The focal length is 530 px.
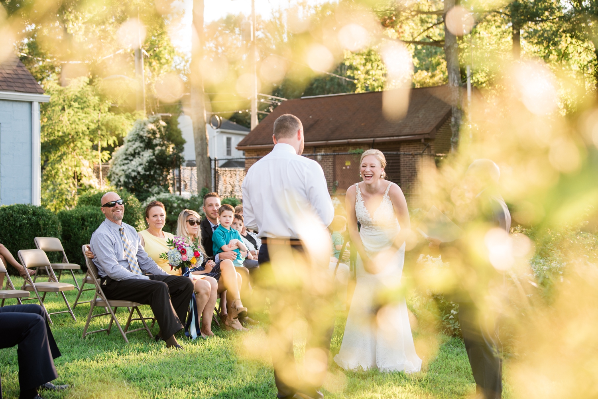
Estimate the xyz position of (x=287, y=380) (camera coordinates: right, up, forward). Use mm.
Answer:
(-88, -1350, 3977)

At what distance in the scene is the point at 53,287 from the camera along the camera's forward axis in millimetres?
6785

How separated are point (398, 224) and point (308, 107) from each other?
23.8 meters

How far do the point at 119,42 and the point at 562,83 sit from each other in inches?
989

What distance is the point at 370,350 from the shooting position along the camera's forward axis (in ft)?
16.9

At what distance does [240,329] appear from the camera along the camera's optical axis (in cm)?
662

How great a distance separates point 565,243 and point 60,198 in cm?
1498

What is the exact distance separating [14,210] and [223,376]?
26.9 ft

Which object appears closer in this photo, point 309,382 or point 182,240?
point 309,382

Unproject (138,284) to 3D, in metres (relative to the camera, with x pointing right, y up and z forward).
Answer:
(-1.74, -0.92, 5.82)

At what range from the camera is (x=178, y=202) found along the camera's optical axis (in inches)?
677

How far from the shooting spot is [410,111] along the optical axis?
24.2 metres

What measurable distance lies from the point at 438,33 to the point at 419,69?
787 cm

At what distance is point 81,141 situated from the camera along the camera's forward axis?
18562 mm

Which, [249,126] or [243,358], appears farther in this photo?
[249,126]

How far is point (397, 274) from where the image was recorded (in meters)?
5.25

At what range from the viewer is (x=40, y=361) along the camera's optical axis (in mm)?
3963

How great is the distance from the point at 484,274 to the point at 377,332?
5.28 ft

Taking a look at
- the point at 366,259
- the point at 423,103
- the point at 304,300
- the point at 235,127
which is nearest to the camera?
the point at 304,300

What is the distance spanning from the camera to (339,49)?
918 inches

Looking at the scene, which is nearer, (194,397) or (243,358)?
(194,397)

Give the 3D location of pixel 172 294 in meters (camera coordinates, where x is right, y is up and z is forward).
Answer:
(-1.47, -1.10, 6.18)

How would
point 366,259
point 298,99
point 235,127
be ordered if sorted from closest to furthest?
1. point 366,259
2. point 298,99
3. point 235,127
